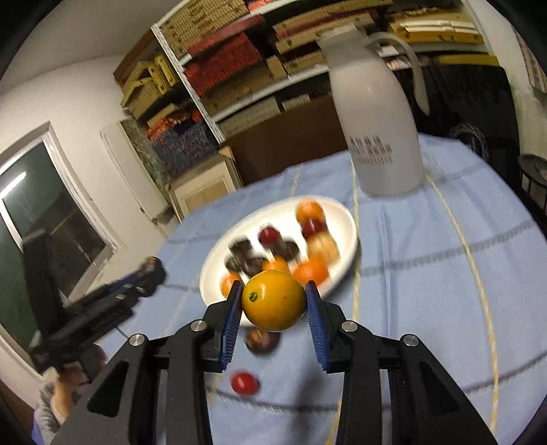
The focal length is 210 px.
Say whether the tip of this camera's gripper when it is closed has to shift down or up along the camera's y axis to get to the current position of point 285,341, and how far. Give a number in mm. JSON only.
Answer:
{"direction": "down", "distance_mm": 90}

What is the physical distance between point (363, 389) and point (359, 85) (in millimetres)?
342

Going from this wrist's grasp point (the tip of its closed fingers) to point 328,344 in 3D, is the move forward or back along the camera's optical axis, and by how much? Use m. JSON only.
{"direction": "back", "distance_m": 0.058}

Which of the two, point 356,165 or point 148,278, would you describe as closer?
point 148,278

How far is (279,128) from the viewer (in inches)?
41.64

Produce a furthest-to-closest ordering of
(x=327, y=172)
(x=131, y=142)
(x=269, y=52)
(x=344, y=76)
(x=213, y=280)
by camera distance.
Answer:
(x=131, y=142)
(x=269, y=52)
(x=327, y=172)
(x=213, y=280)
(x=344, y=76)

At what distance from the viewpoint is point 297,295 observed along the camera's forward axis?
0.367 ft

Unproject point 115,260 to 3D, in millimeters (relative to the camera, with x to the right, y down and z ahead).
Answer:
(-1073, 182, 1104)

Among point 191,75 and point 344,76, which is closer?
point 344,76

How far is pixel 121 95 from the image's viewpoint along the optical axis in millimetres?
1101

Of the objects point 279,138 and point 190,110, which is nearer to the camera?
point 279,138

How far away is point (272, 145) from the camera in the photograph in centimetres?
111.9

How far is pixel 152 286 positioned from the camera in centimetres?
18.0

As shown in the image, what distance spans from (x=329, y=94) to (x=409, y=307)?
1.088 metres

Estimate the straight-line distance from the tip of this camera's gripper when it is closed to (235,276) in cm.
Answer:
18.1

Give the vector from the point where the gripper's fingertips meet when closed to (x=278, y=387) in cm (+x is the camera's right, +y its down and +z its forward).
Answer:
(0.3, 12.6, 4.9)

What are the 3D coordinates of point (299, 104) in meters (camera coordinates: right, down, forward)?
(0.137, -0.709, 0.999)

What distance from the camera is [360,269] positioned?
25.3 centimetres

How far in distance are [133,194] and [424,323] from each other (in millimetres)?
1650

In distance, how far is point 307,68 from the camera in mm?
831

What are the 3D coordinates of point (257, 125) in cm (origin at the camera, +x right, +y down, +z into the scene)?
(-9.9, -61.0, 107.8)

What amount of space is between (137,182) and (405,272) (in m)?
1.644

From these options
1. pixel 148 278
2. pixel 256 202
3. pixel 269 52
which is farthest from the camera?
pixel 269 52

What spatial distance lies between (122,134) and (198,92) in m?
0.745

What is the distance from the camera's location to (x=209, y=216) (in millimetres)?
654

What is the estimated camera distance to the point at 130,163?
122.1 centimetres

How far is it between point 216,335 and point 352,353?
5.3cm
